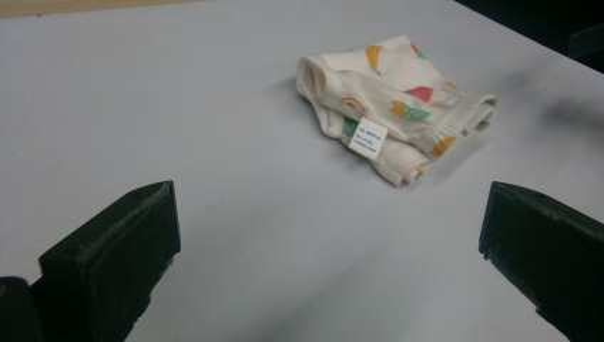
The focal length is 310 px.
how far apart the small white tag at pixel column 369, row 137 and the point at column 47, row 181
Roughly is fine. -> 0.19 m
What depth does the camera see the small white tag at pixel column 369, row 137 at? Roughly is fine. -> 0.21 m
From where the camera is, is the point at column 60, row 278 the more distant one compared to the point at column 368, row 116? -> no
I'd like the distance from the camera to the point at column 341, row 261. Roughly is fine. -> 0.17 m
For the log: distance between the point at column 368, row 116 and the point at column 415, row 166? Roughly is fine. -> 0.05 m
